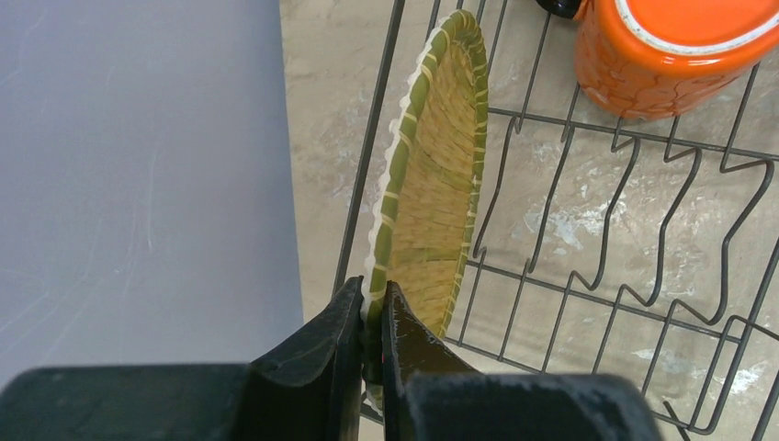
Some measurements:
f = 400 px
Q: how much to nudge the hand left or right for the woven plate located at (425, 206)
Use millimetres.
A: Probably 21mm to the right.
Q: How far is it, along the gripper's heading, from the fingertips to the orange cup, in millimetres?
A: 88mm more.
Q: Depth to the woven plate, please. Use millimetres.
A: I'd say 175mm.
Q: Before grasping the orange cup, does the gripper need to go left?
A: No.
